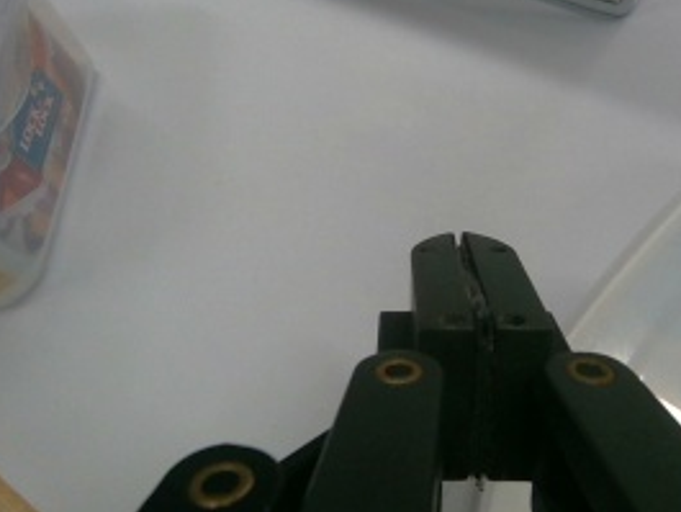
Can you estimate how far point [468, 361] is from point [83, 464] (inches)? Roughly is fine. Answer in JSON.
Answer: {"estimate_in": 5}
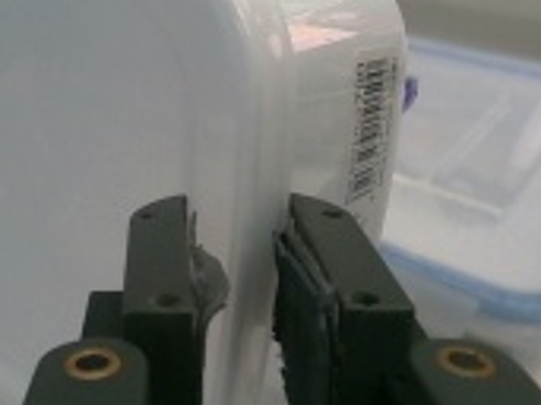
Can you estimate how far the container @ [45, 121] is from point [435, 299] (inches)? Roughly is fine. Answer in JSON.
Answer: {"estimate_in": 4}
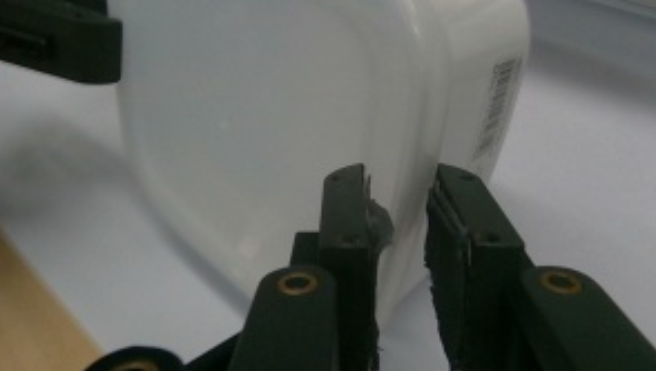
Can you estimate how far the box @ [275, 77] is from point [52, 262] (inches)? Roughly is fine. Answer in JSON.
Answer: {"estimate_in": 7}
